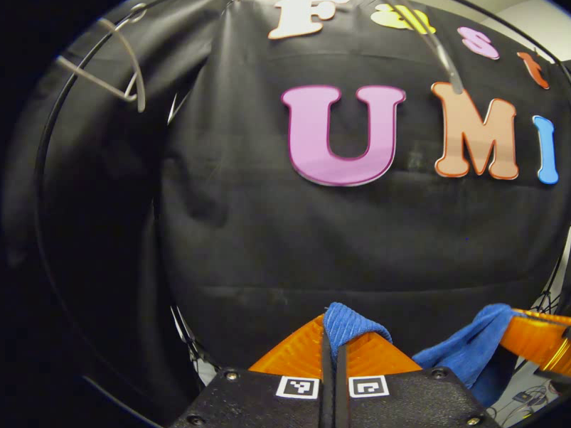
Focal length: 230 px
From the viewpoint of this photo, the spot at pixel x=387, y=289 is 19.6 inches away.
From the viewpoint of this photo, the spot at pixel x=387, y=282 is 19.5 inches away.
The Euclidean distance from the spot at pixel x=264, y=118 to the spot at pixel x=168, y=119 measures 10.8 inches.
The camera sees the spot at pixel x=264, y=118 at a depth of 21.0 inches.
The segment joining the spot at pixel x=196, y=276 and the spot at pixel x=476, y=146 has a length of 32.4 inches.
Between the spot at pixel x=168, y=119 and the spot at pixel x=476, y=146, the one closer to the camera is the spot at pixel x=476, y=146.
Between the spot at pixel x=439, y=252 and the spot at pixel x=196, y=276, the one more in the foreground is the spot at pixel x=439, y=252.
